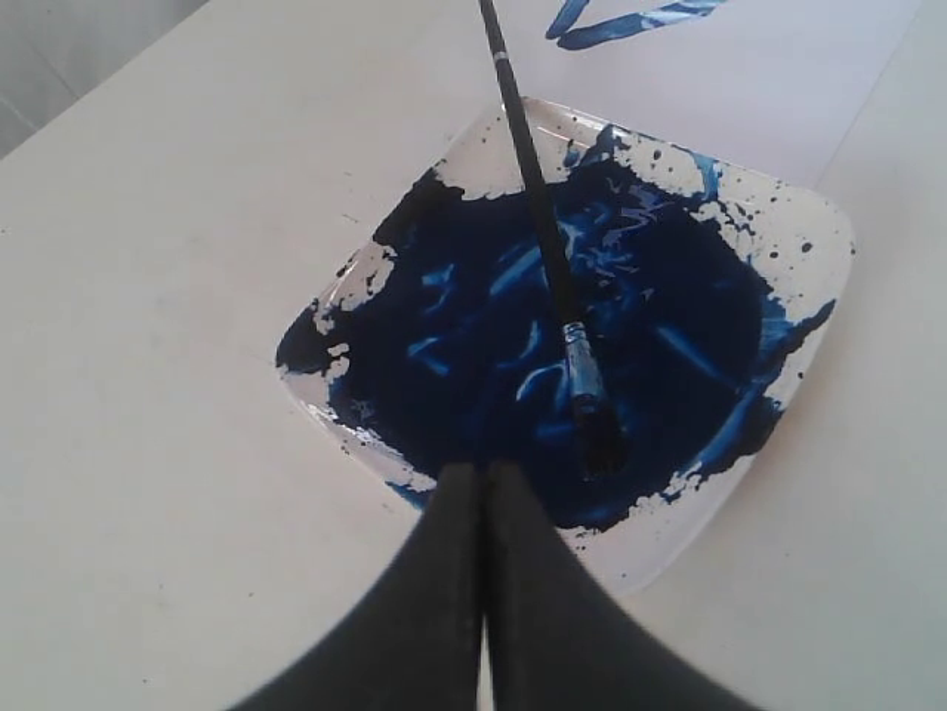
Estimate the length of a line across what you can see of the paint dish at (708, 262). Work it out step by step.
Real span ~ 23.5 cm
Edge pixels: (369, 242), (777, 419)
Span in pixels = sqrt((777 - 369)**2 + (419 - 242)**2) = 445 px
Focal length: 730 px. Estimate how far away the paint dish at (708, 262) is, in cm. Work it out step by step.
Depth = focal length * real span / span in pixels = 730 * 23.5 / 445 = 38.6 cm
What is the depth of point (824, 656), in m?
0.28
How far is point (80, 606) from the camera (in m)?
0.36
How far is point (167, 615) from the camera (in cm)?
35.0
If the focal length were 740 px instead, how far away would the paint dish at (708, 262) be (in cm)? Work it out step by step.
Depth = focal length * real span / span in pixels = 740 * 23.5 / 445 = 39.1 cm
